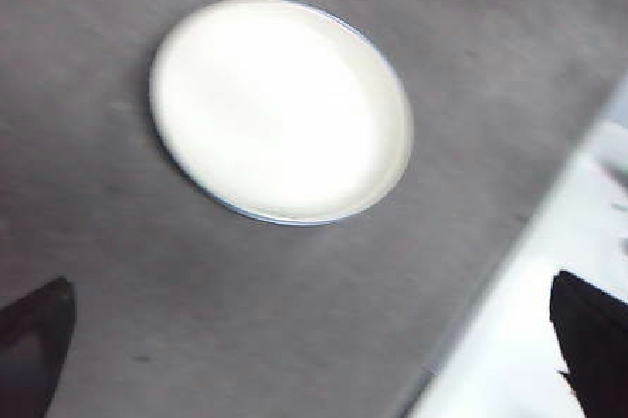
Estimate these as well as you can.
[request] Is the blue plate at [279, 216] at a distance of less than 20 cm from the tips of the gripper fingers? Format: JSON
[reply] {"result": false}
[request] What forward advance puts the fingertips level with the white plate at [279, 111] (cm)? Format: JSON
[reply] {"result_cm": 39.3}
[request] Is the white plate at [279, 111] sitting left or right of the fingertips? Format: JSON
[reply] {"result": "left"}
